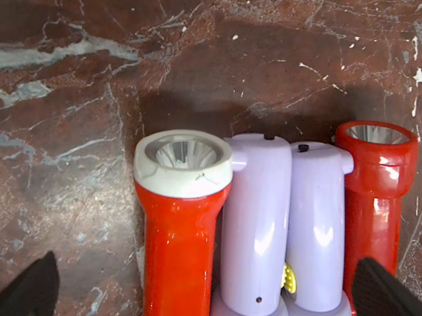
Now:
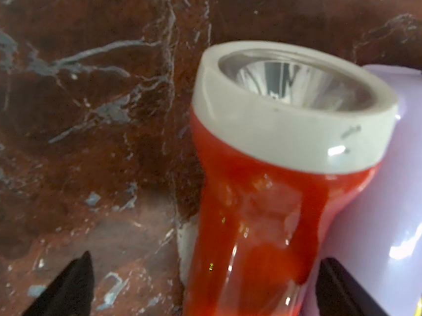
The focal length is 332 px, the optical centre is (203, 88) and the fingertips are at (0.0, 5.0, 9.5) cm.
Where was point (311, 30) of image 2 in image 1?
[203, 119]
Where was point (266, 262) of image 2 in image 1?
[181, 257]
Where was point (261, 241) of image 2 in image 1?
[176, 244]
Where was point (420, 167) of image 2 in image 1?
[261, 190]
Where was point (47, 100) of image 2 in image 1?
[52, 179]
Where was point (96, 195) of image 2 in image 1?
[82, 234]
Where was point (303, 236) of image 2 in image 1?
[197, 237]
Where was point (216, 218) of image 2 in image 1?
[151, 233]
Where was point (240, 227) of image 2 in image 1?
[164, 238]
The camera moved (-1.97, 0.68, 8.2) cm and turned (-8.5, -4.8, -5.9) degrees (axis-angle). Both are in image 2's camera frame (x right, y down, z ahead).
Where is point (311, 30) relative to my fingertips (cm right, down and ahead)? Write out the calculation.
Same point in image 1: (203, 119)
Lens distortion: small
Without the rotation = (203, 119) rotated by (8.5, 4.8, 5.9) degrees = (230, 71)
Disparity in x = 230 - 311 = -81 px
Pixels from centre = 230 - 203 = 27 px
Depth = (focal length * move right - pixels from centre * move ahead) / disparity = (332 * (-1.97) - 27 * 8.2) / (-81) = (-654.04 - 221.4) / (-81) = -875.44 / (-81) = 10.8 cm
Right of the camera = (x - centre x) * depth / focal length = (311 - 203) * 10.8 / 332 = 3.5 cm
Down from the camera = (y - centre y) * depth / focal length = (30 - 88) * 10.8 / 332 = -1.9 cm
From the fingertips = (right, down, depth) - fingertips = (3.5, -1.9, 10.8) - (0.0, 5.0, 9.5) = (3.5, -6.9, 1.3) cm
Between the fingers? no
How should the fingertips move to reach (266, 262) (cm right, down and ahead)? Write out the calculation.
Same point in image 1: (181, 257)
Lens distortion: small
Without the rotation = (181, 257) rotated by (8.5, 4.8, 5.9) degrees = (196, 197)
Disparity in x = 196 - 266 = -70 px
Pixels from centre = 196 - 203 = -7 px
Depth = (focal length * move right - pixels from centre * move ahead) / disparity = (332 * (-1.97) - (-7) * 8.2) / (-70) = (-654.04 - (-57.4)) / (-70) = -596.64 / (-70) = 8.5 cm
Right of the camera: about 1.6 cm
Down from the camera: about 4.2 cm
From the fingertips = (right, down, depth) - fingertips = (1.6, 4.2, 8.5) - (0.0, 5.0, 9.5) = (1.6, -0.8, -1.0) cm
Between the fingers? maybe
